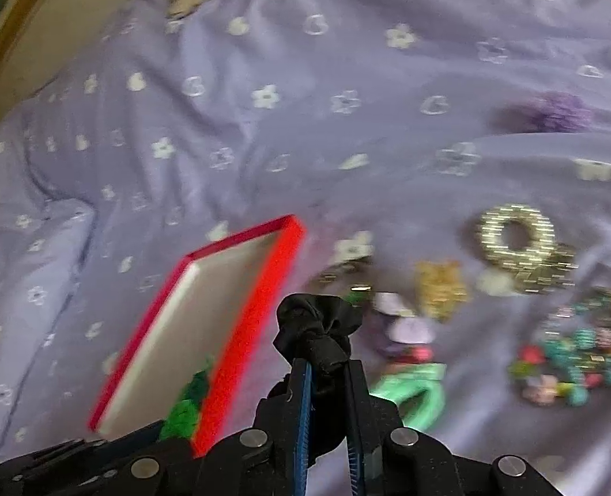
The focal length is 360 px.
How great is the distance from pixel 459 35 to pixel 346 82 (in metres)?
0.195

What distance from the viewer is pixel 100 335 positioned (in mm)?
511

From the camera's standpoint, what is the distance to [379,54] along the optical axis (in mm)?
490

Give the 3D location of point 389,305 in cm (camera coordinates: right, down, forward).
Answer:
(5.9, 4.0, 24.3)

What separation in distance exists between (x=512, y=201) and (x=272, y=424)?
26.9 cm

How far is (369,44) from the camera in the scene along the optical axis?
0.491 meters

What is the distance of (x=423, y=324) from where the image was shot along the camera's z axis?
0.232 m

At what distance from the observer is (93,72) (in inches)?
24.05

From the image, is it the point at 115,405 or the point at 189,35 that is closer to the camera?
the point at 115,405

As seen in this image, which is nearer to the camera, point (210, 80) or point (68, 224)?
point (210, 80)

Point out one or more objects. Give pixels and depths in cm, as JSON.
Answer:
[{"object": "bed", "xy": [374, 56], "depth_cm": 49.5}]

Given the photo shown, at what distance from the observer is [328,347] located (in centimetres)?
12.3

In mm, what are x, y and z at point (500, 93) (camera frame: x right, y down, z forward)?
(249, -208, 382)

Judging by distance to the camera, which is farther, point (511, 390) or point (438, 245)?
point (438, 245)

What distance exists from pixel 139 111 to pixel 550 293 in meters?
0.725

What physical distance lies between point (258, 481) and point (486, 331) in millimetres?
187

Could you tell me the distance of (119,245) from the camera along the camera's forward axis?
0.709m

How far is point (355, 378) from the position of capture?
0.102 meters
